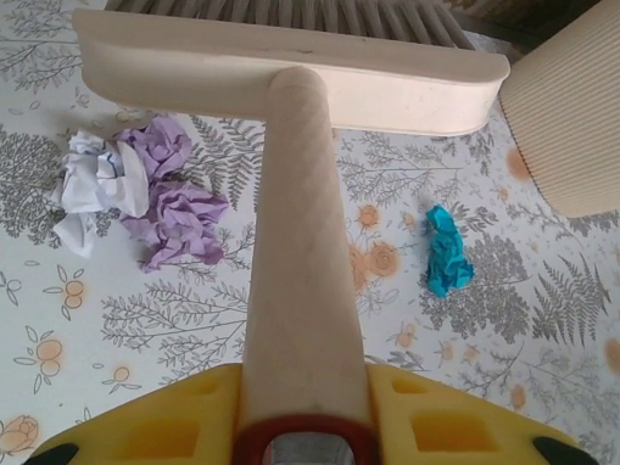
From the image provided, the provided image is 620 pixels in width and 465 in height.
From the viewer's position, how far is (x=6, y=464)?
244 millimetres

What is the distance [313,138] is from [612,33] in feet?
1.476

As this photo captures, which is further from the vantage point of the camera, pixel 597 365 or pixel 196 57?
pixel 597 365

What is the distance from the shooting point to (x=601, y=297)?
1.821 feet

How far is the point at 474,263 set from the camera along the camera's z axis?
1.516 ft

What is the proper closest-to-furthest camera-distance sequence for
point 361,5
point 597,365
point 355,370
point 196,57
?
1. point 355,370
2. point 196,57
3. point 361,5
4. point 597,365

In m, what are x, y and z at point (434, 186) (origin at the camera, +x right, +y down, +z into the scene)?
(0.120, -0.044, 0.461)

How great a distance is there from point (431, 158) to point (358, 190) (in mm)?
104

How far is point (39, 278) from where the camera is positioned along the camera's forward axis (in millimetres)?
272

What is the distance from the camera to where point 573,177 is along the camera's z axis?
51.1 cm

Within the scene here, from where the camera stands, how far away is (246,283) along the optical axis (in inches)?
13.30

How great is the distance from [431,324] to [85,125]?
31.4cm

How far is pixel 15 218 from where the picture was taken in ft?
0.896

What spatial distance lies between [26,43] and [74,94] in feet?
0.146

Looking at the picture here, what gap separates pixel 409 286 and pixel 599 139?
0.253 metres

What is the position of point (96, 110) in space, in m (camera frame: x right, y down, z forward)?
(-0.144, -0.083, 0.313)

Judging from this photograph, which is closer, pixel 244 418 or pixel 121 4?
pixel 244 418

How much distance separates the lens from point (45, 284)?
0.896 feet

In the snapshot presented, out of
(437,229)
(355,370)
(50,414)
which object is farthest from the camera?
(437,229)

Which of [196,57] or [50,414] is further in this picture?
[50,414]

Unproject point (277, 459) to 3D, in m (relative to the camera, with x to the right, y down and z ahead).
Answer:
(-0.005, 0.036, 0.076)

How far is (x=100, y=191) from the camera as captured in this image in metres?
0.281

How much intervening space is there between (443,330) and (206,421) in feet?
1.241
